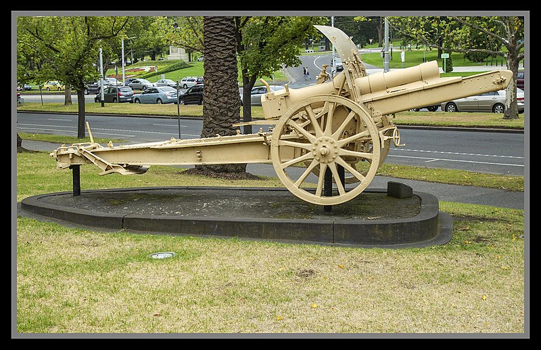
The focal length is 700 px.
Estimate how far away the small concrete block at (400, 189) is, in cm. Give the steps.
Endpoints: (386, 189), (413, 192)
Physical size ≈ 37.1 cm
Apparent size = √((413 − 386)² + (192 − 189)²) = 27 px
Distance = focal length × physical size ÷ apparent size = 700 × 37.1 ÷ 27 = 961.9 cm
